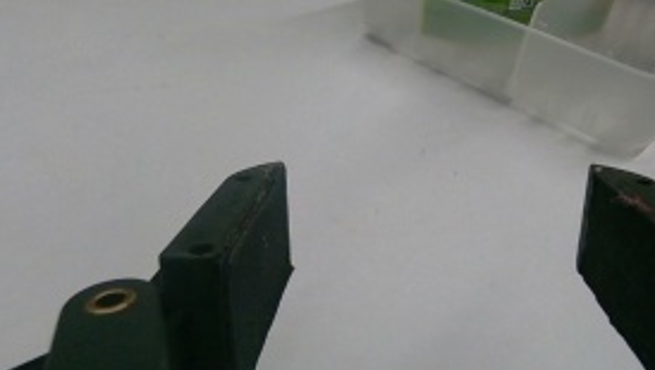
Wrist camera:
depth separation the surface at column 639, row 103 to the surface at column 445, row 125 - 1.6 inches
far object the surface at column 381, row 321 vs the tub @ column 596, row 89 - the tub @ column 596, row 89
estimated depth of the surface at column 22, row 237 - 8.6 inches
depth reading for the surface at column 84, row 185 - 9.6 inches
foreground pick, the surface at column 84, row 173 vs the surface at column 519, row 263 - the surface at column 519, row 263
